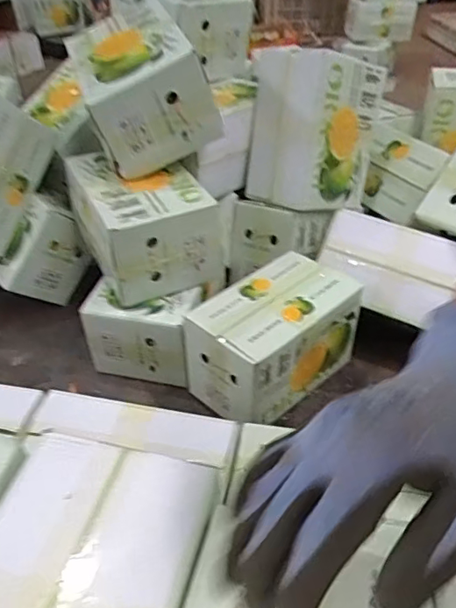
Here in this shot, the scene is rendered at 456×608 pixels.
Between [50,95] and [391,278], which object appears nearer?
[391,278]

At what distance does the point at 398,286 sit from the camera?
934 millimetres

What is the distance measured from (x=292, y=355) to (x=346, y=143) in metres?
0.449

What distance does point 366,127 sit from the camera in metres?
1.065

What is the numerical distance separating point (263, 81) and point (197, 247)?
1.372 feet

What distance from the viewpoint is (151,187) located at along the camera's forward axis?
3.044 ft

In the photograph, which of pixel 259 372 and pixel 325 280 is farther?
pixel 325 280

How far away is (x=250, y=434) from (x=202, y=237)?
36.9cm

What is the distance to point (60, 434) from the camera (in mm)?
434

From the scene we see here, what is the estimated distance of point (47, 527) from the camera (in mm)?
370

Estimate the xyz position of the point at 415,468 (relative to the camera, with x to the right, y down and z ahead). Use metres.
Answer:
(0.078, 0.069, 0.220)

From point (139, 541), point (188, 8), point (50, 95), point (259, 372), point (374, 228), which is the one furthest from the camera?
point (50, 95)

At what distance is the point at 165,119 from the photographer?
2.861ft

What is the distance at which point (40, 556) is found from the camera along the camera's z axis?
35.1 centimetres

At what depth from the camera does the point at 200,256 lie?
92.1cm

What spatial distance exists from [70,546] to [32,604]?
0.138ft

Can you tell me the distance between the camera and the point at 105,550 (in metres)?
0.352

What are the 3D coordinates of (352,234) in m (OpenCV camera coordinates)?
(0.227, -0.125, 0.994)

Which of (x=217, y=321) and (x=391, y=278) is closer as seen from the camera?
(x=217, y=321)

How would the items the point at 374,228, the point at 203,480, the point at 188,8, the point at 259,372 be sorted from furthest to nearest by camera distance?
the point at 188,8 > the point at 374,228 > the point at 259,372 > the point at 203,480

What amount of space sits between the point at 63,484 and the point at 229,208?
835mm

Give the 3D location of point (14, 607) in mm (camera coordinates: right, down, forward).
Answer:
(-136, 194, 326)

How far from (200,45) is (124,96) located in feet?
1.243
